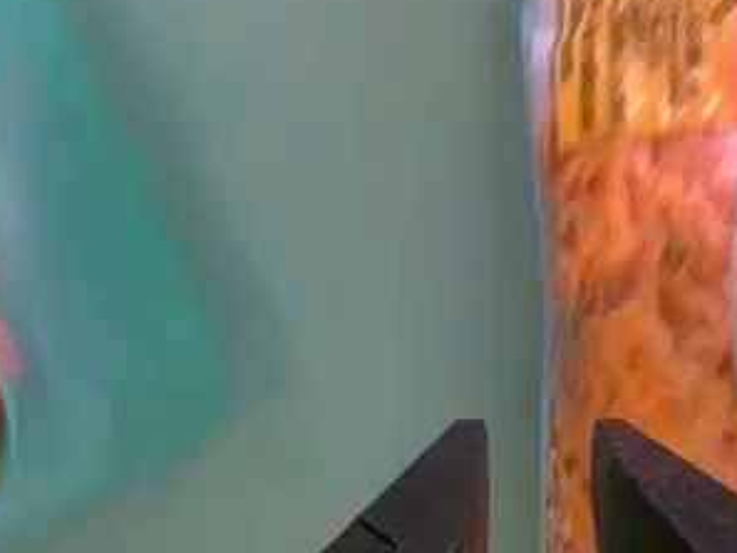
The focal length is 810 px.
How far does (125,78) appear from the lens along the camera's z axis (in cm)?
21.2

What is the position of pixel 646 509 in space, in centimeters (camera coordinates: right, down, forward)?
(2.9, 2.4, 8.0)

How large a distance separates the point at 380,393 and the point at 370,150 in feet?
0.176

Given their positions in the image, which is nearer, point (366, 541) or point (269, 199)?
point (366, 541)

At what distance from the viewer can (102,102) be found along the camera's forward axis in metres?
0.215

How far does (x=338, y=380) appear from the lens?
186mm

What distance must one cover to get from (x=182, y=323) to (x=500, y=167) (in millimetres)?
87

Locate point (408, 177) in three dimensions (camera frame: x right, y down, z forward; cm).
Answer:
(0.9, -2.1, 17.8)

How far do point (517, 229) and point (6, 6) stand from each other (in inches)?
5.40

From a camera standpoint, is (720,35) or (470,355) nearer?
(720,35)

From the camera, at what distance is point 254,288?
19.6 centimetres

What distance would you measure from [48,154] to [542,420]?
0.133 m

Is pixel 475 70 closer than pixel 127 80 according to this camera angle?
Yes

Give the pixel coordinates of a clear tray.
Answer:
[63, 231]

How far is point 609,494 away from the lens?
9.3cm

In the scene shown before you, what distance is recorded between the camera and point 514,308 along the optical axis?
167 millimetres

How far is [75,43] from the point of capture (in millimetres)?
219

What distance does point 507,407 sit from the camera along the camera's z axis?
0.167 m
